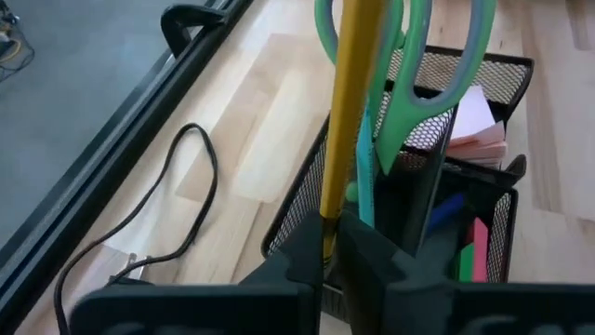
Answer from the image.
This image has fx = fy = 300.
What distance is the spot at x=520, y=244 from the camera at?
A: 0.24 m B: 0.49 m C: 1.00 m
A: 0.24 m
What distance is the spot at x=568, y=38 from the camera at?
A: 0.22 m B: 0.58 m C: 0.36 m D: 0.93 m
C: 0.36 m
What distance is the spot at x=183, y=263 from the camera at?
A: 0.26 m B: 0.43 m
A: 0.26 m
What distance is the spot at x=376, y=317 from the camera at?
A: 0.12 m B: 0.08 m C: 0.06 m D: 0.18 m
C: 0.06 m
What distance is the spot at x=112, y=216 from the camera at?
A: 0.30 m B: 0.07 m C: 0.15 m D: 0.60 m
A: 0.30 m
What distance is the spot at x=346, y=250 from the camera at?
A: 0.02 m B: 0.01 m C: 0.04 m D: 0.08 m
D: 0.08 m
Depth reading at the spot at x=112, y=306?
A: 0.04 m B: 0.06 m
A: 0.04 m
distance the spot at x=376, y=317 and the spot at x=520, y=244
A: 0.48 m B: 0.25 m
B: 0.25 m
